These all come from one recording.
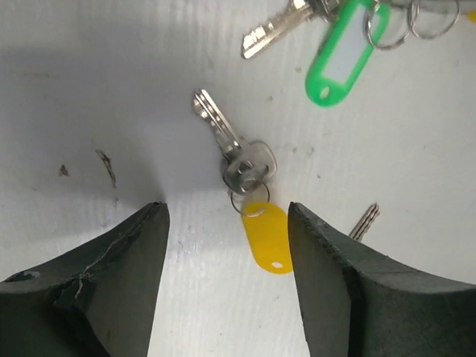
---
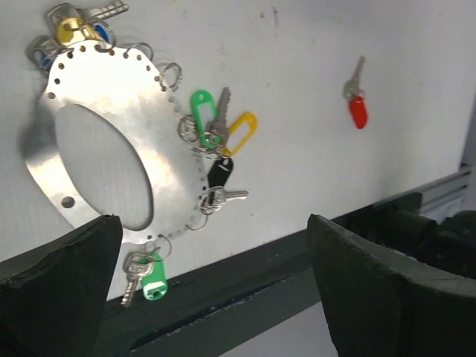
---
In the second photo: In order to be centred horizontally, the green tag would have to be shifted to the right.
